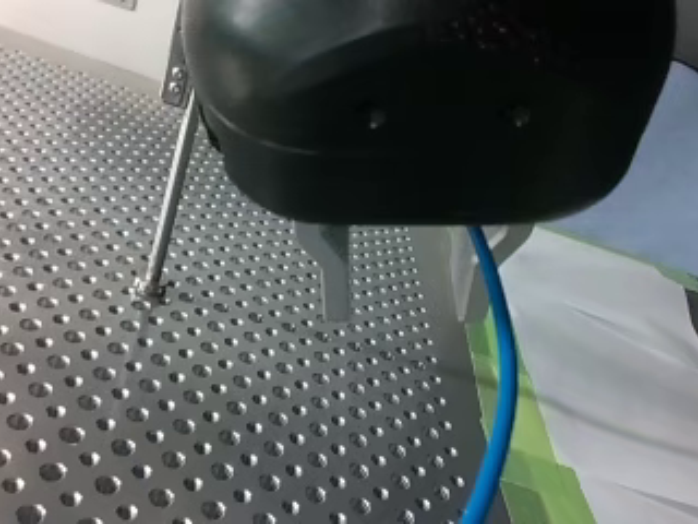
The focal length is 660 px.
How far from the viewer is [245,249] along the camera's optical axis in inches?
17.46

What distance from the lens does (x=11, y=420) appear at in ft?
0.843

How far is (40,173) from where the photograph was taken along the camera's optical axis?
17.16 inches

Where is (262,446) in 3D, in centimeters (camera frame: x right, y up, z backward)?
(-3.8, -8.1, -28.9)

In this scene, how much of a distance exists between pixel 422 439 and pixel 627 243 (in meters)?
0.658

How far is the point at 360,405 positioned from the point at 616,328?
1.095 feet

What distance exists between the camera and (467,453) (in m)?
0.335

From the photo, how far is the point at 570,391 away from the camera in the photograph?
43.6 cm

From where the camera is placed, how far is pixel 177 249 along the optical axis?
41.2 cm

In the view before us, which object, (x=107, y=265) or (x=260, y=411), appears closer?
(x=260, y=411)

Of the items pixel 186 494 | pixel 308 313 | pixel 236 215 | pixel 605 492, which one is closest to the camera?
pixel 186 494

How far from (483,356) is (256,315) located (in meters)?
0.152

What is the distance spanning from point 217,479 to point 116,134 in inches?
14.22

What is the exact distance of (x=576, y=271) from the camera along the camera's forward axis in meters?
0.660

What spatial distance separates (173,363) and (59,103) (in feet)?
1.103

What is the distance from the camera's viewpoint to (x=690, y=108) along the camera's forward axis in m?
1.072

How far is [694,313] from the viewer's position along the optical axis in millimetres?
746

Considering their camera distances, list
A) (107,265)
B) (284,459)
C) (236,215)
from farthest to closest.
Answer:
1. (236,215)
2. (107,265)
3. (284,459)

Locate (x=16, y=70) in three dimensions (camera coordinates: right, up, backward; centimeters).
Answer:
(-29.0, 16.6, -58.8)

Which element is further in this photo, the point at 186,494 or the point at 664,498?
the point at 664,498

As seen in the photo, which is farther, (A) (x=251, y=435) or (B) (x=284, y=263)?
(B) (x=284, y=263)

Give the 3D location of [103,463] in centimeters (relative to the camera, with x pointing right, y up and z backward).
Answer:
(-9.3, -7.7, -25.1)

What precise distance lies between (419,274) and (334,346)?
0.150 meters
